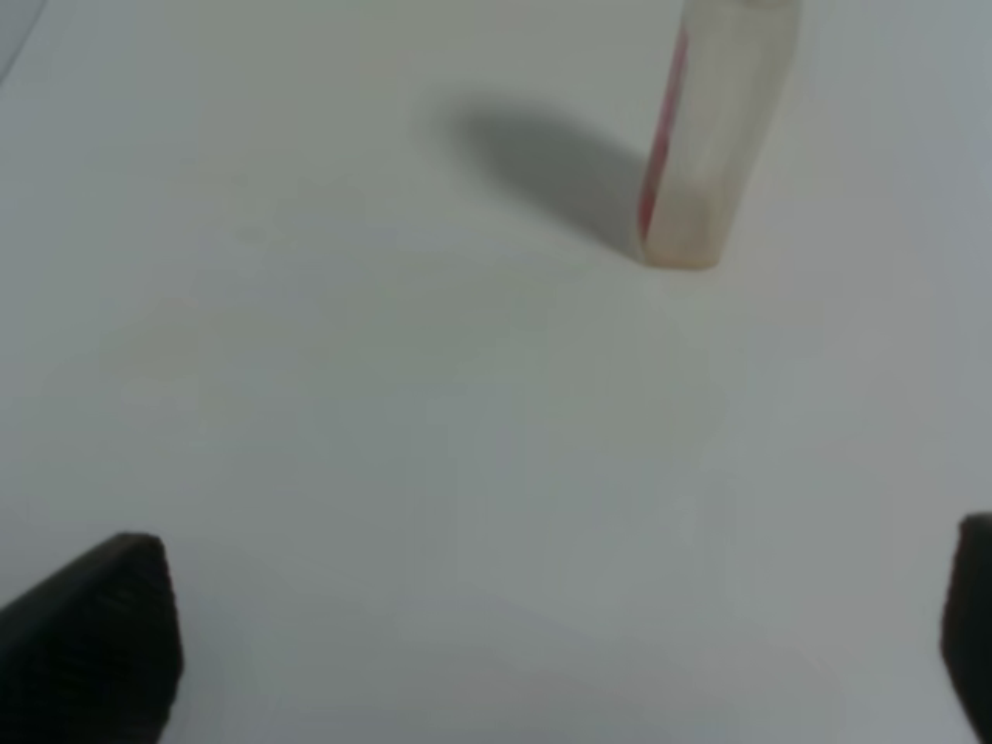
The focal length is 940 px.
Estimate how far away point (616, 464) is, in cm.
37.3
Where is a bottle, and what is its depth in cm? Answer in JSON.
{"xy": [735, 45], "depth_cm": 33.5}
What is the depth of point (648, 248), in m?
0.435
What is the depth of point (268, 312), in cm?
41.2
